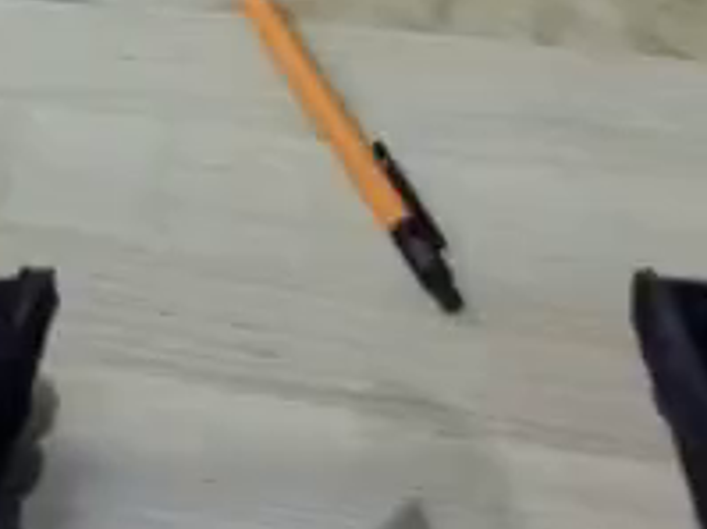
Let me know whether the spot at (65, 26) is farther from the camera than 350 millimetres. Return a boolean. True
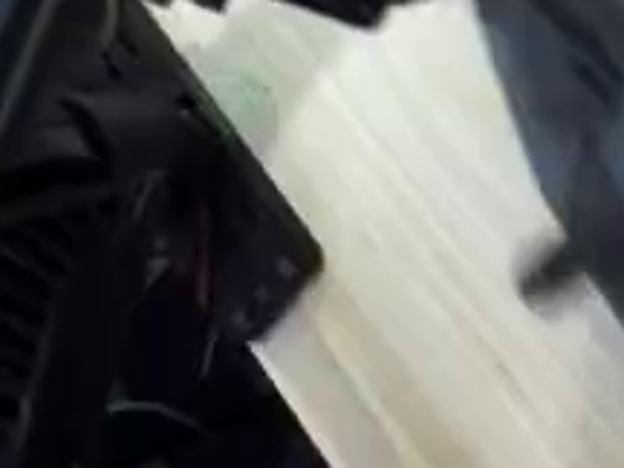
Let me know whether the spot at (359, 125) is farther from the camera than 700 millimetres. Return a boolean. False
